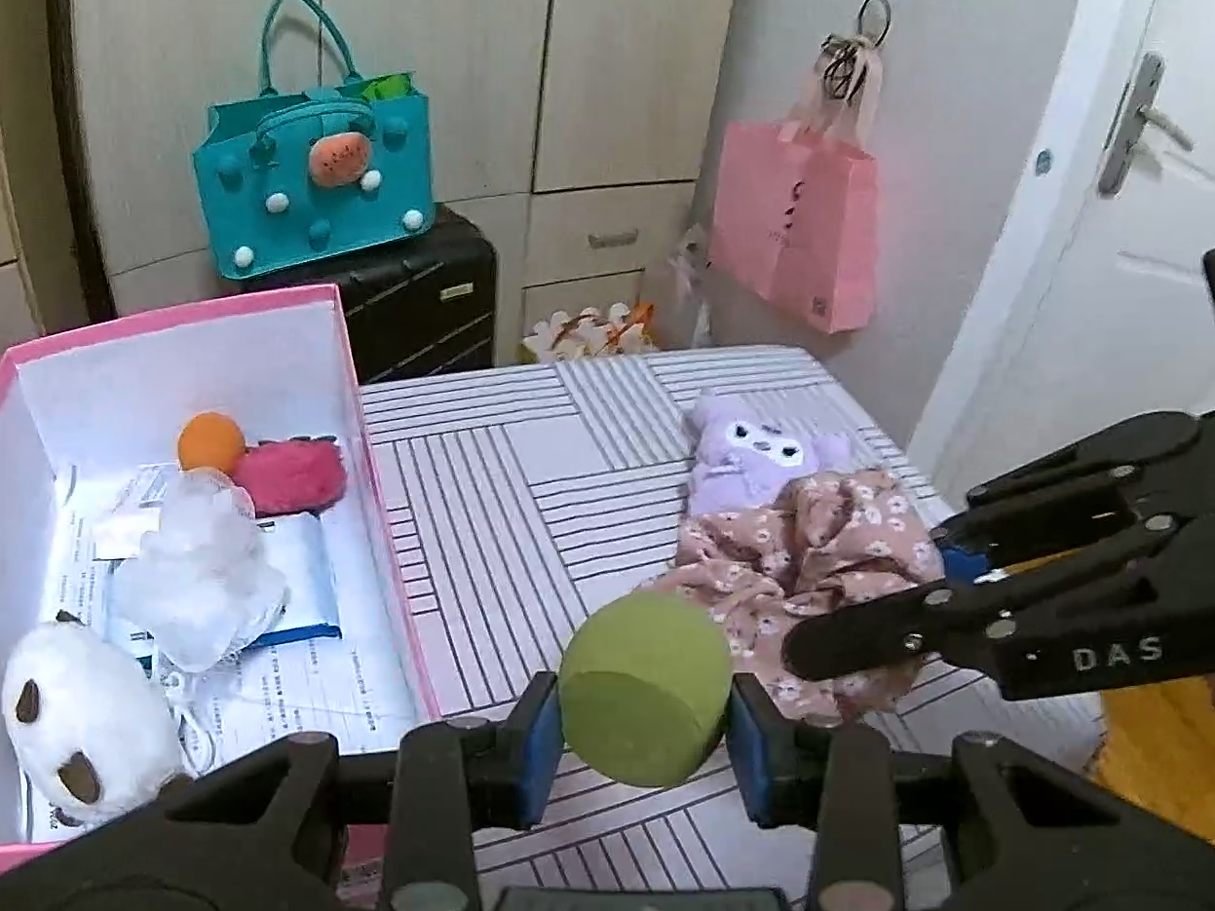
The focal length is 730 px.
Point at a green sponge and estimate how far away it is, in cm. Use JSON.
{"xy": [643, 673], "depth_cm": 13.8}
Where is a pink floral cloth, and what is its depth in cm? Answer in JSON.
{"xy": [838, 537], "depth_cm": 19.8}
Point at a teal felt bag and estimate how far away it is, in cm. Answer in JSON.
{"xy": [276, 211], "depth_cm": 74.2}
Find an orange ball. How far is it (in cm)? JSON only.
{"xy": [210, 439], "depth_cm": 34.0}
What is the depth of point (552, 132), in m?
1.060
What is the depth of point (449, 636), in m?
0.343
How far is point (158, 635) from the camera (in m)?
0.253
